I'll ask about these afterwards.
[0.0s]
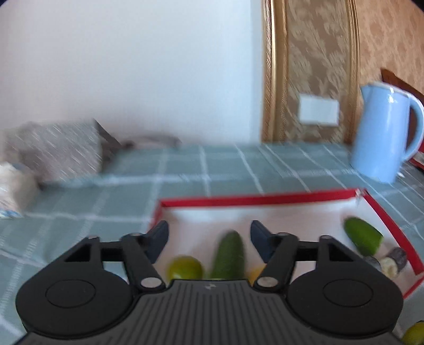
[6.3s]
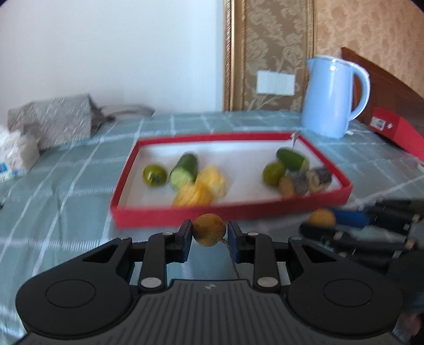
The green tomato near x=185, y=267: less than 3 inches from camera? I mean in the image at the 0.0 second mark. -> No
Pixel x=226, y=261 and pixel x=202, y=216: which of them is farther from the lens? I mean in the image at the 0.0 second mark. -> Pixel x=202, y=216 is further away.
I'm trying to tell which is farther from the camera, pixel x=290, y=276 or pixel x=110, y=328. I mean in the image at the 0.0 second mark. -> Pixel x=290, y=276, it's more distant.
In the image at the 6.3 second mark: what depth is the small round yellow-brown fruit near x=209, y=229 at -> Depth: 5.4 inches.
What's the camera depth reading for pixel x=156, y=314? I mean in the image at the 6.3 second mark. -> Around 1.8 inches.
